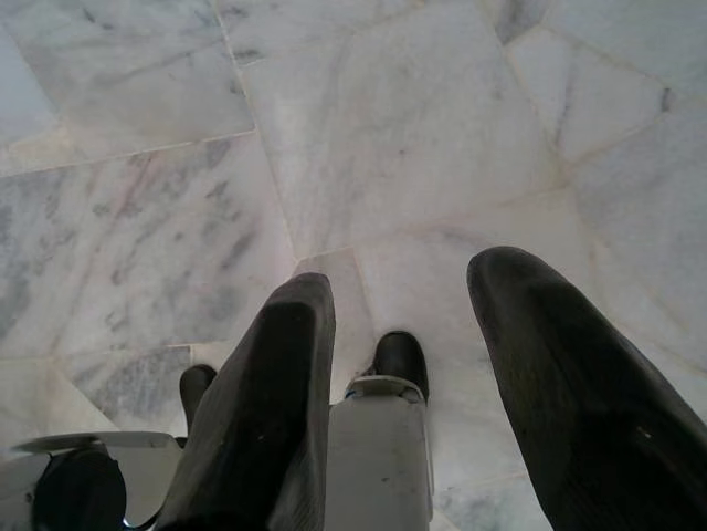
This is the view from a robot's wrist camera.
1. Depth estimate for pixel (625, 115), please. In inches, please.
23.9
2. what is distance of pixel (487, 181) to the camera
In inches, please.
24.9
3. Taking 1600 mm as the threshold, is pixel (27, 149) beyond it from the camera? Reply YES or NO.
NO
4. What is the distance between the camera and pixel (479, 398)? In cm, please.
62.1
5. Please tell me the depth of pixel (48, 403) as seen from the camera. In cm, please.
74.4
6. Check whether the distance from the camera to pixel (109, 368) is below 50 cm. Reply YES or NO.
NO
